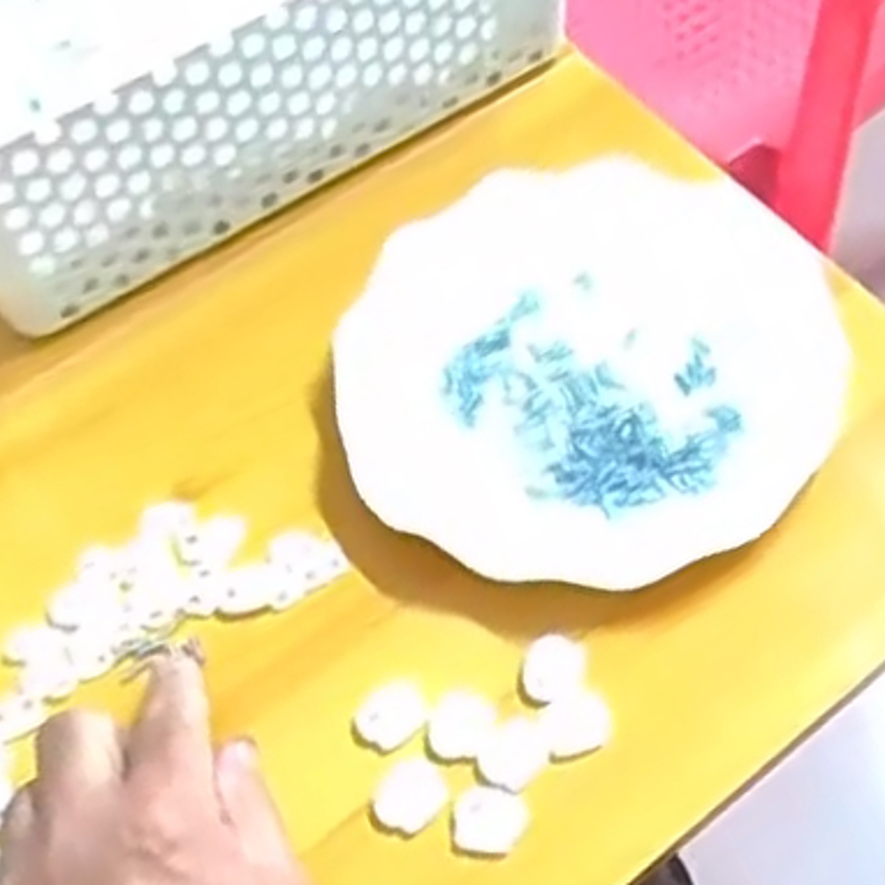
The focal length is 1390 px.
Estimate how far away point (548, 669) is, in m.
0.472
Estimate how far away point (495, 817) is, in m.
0.445
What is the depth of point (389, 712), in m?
0.462
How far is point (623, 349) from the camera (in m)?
0.514
